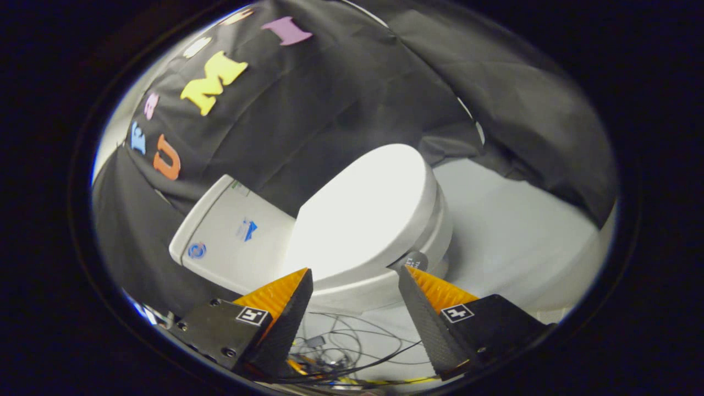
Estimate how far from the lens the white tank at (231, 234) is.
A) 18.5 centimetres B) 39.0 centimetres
B) 39.0 centimetres

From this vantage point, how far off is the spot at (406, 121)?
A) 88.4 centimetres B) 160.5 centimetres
A) 88.4 centimetres

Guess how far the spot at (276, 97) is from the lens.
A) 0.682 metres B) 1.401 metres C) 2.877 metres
A) 0.682 metres

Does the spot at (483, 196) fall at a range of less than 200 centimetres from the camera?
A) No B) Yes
B) Yes

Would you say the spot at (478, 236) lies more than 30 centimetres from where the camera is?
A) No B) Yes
B) Yes

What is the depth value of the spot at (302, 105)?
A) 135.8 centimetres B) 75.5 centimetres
B) 75.5 centimetres

